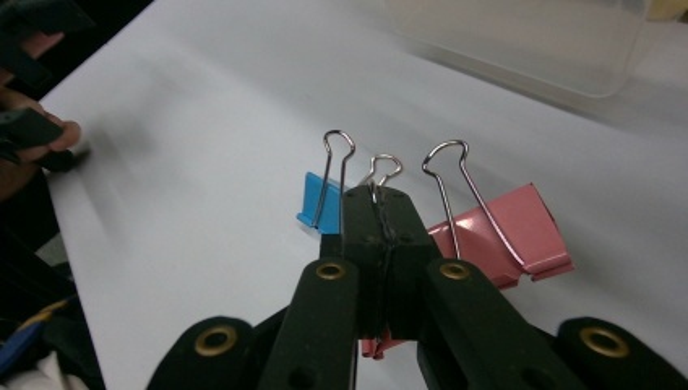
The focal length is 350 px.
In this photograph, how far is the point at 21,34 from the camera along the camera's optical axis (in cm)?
24.7

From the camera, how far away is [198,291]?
19.2cm

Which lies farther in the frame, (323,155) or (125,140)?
(125,140)

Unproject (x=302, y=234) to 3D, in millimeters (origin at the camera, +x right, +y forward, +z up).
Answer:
(-21, 184, -21)

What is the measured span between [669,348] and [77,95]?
0.510m

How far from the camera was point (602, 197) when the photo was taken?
0.455 ft

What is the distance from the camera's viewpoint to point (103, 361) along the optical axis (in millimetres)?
193

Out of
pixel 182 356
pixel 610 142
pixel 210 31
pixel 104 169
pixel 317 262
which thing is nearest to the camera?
pixel 182 356

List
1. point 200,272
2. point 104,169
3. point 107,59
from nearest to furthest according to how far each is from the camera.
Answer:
point 200,272 → point 104,169 → point 107,59

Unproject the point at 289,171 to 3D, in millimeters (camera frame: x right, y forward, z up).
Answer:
(-32, 210, 14)

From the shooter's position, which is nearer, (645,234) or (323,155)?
(645,234)

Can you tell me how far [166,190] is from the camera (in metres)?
0.245

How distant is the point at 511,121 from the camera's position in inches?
6.69

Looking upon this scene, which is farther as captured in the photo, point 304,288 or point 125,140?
point 125,140

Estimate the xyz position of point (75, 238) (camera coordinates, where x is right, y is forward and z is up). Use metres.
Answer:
(-0.199, 0.260, -0.032)

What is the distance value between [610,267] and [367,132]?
0.419 feet

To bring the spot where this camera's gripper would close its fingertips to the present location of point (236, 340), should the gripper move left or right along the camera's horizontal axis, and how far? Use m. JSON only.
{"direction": "left", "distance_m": 0.026}

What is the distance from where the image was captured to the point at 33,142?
0.651ft

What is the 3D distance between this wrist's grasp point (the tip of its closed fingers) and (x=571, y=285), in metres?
0.081

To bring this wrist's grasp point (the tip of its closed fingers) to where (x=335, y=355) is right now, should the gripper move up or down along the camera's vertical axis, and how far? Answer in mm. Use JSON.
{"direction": "down", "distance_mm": 16}

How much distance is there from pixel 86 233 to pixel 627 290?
1.043 ft

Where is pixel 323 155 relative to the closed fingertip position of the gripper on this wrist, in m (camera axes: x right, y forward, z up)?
(-0.020, 0.093, 0.029)

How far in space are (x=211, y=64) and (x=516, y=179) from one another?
0.268 m

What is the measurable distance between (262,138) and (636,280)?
0.203 m

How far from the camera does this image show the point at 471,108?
183mm

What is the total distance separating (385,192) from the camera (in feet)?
0.371

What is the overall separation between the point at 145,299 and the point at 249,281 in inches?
2.82
